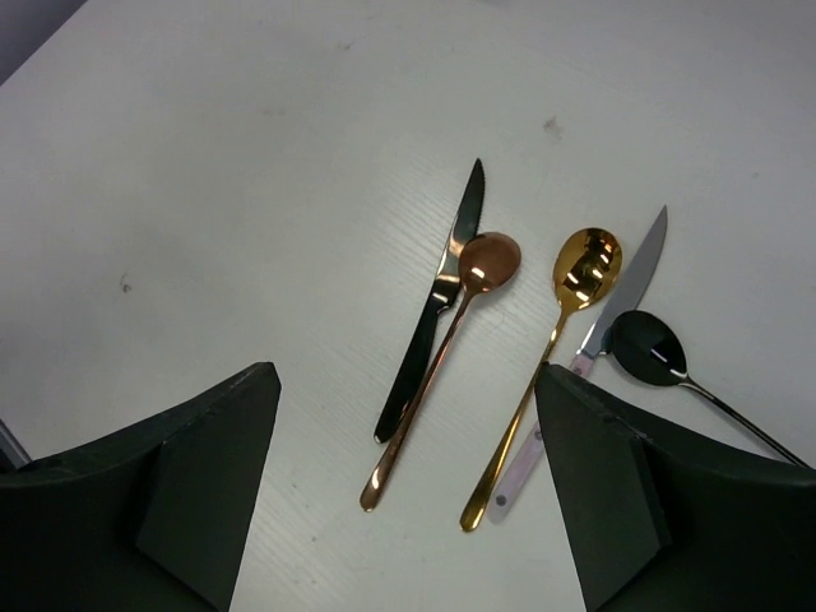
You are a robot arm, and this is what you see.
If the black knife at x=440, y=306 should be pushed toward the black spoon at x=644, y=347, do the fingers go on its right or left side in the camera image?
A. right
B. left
B. left

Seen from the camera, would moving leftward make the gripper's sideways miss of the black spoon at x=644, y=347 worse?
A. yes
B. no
A. yes

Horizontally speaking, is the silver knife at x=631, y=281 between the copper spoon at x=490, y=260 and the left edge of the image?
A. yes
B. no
B. no

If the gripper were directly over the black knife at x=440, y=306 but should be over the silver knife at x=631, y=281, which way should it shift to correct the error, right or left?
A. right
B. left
A. right

